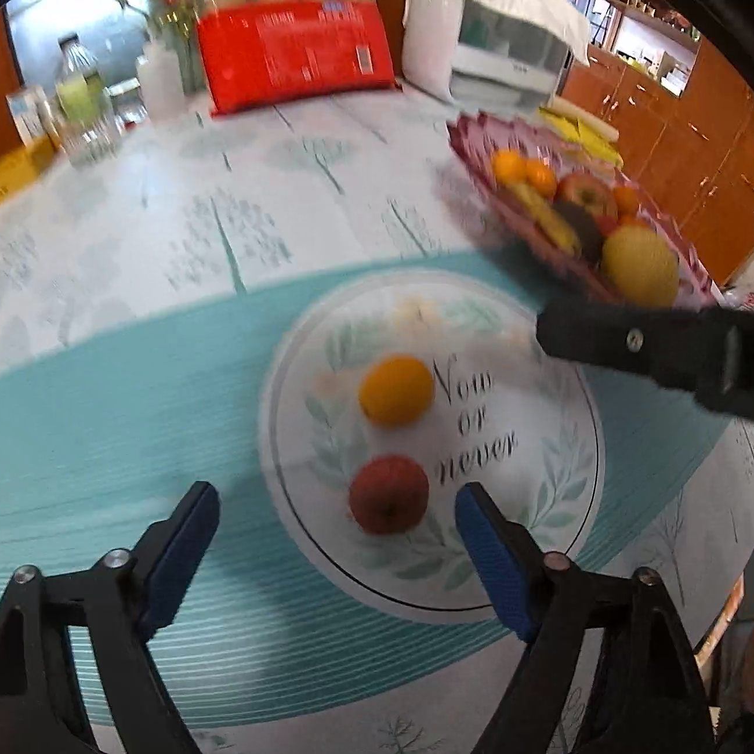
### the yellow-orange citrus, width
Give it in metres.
0.037 m

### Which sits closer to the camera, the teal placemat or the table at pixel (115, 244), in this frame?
The teal placemat

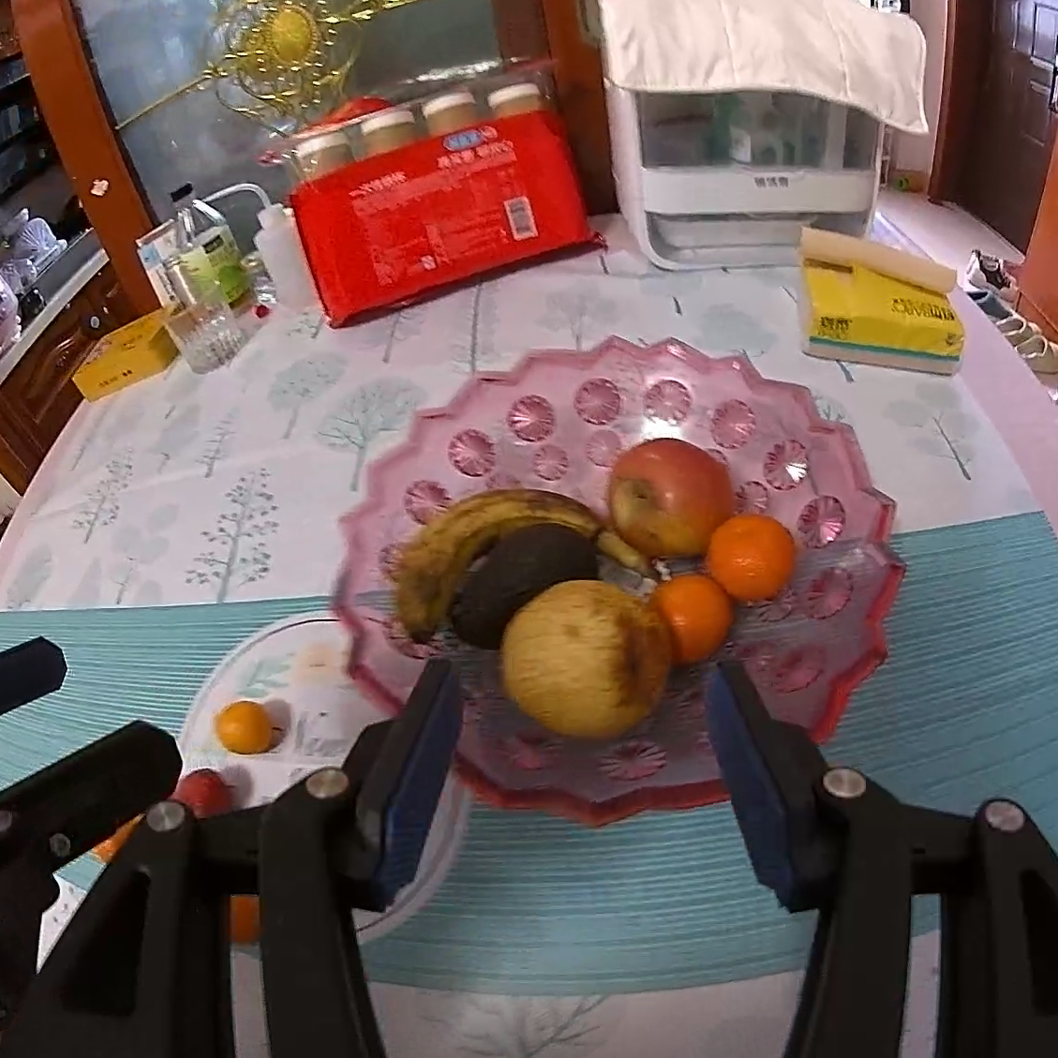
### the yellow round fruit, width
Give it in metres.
0.072 m

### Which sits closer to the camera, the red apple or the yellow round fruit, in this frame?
The yellow round fruit

